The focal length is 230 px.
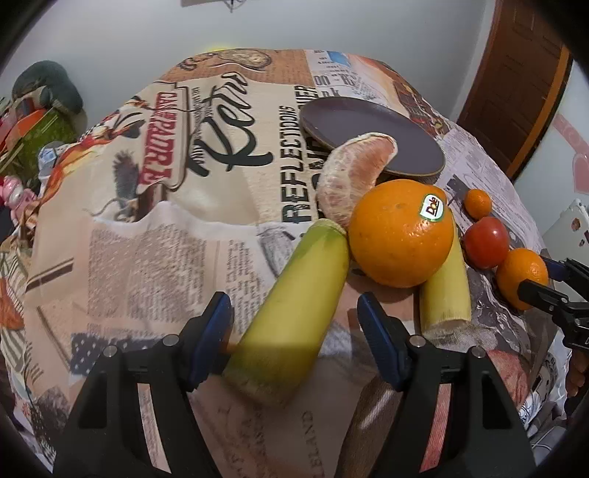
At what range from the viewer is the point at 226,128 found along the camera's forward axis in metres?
0.24

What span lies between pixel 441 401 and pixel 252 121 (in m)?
0.33

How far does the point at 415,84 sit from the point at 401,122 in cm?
166.5

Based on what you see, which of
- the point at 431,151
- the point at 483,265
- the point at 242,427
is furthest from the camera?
the point at 431,151

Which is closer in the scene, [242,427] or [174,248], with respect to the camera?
[242,427]

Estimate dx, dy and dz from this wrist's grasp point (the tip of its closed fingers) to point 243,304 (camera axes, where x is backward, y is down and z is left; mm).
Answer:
(0, 6, 31)

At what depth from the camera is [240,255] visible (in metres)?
0.15

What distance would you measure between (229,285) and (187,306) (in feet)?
0.10

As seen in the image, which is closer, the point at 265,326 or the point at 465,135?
the point at 265,326

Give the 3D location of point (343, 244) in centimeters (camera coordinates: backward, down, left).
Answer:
(-13.5, 0.4, -2.9)

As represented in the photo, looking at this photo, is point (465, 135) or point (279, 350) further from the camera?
point (465, 135)

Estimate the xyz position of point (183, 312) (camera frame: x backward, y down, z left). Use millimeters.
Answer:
(-114, 44, 64)

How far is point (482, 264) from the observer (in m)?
0.15

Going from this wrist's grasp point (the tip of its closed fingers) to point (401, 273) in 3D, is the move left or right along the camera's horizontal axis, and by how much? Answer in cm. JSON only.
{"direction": "right", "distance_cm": 5.7}

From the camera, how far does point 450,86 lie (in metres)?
1.33

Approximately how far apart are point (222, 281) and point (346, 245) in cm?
8.1

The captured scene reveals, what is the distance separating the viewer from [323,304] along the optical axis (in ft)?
0.37

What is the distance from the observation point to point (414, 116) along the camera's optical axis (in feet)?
1.07

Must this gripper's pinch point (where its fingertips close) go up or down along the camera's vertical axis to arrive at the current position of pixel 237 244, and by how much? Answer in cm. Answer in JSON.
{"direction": "up", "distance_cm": 2.9}

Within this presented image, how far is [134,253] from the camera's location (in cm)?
13.7

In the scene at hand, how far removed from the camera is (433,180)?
0.748 ft

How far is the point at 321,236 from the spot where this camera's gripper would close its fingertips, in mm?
39

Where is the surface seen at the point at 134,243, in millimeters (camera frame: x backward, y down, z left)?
(-158, 6, 136)

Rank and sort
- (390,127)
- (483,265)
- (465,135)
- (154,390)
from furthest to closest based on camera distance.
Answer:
(465,135) → (390,127) → (483,265) → (154,390)

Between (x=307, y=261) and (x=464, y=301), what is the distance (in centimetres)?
10.2

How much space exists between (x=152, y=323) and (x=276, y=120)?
0.26m

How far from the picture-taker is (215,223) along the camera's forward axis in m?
0.17
